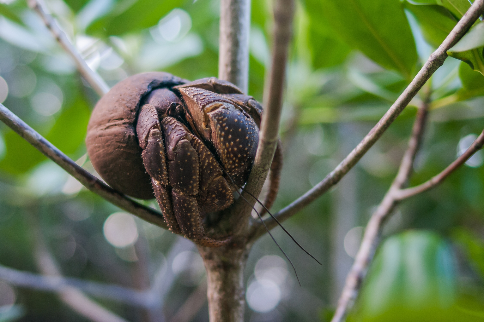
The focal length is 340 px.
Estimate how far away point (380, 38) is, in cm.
20.5
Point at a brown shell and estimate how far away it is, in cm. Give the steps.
Position in the image: (122, 133)
Opposite edges: (114, 188), (134, 75)
Apparent span = √((134 − 114)² + (188 − 75)²) = 115 px
Physical span ≈ 5.1 cm
Distance = focal length × physical span ÷ apparent span = 340 × 5.1 ÷ 115 = 15.1 cm
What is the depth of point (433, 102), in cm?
21.0
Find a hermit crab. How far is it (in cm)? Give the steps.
Position in the image: (177, 146)
Opposite edges: (93, 111), (278, 186)
Apparent span = √((278 − 93)² + (186 − 111)²) = 200 px
Physical span ≈ 8.3 cm
Distance = focal length × physical span ÷ apparent span = 340 × 8.3 ÷ 200 = 14.1 cm
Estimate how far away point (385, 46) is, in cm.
20.7
